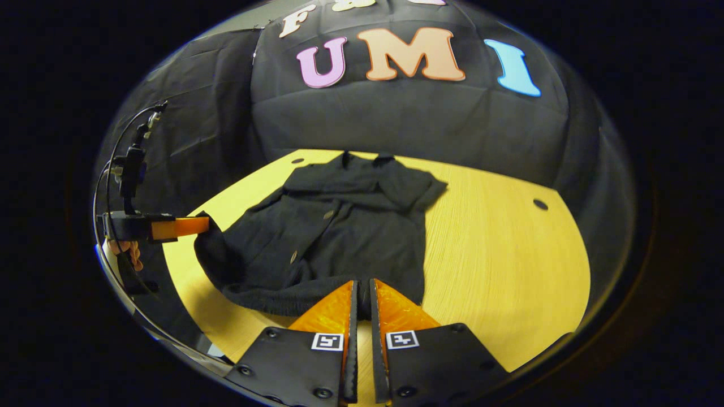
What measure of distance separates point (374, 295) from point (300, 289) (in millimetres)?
112

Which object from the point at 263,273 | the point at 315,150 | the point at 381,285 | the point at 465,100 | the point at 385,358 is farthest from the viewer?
the point at 315,150

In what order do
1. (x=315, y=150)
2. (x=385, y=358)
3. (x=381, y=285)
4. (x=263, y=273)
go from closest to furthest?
(x=385, y=358) < (x=381, y=285) < (x=263, y=273) < (x=315, y=150)

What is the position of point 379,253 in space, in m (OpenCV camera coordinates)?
(0.032, 0.053, 0.265)

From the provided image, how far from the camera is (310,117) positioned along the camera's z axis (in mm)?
692

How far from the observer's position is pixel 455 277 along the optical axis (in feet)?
0.726

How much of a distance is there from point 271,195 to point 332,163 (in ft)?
0.674

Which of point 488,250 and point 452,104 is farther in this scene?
point 452,104

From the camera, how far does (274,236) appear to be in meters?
0.307

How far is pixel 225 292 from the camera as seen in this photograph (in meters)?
0.177

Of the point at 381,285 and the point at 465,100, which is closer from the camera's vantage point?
the point at 381,285

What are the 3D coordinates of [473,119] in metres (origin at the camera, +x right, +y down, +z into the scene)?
(0.368, -0.365, 0.419)

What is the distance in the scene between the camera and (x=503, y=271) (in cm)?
20.8

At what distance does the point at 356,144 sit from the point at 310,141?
9.23 inches

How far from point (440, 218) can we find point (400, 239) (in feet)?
0.337

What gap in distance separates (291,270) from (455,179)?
451mm

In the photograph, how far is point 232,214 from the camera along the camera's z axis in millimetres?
398

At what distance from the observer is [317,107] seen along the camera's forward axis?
2.121ft

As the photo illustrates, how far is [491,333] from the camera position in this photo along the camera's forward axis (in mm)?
140

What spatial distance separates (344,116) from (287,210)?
20.69 inches

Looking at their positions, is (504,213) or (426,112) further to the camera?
(426,112)

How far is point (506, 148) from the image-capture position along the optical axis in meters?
0.414

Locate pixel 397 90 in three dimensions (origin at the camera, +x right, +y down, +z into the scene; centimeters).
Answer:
(13.6, -50.3, 47.5)
